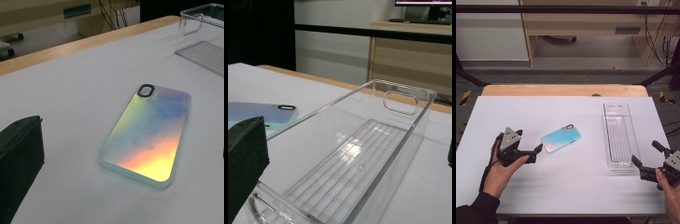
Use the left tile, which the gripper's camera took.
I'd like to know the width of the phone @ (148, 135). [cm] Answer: 7.5 cm
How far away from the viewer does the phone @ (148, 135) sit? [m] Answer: 0.231 m
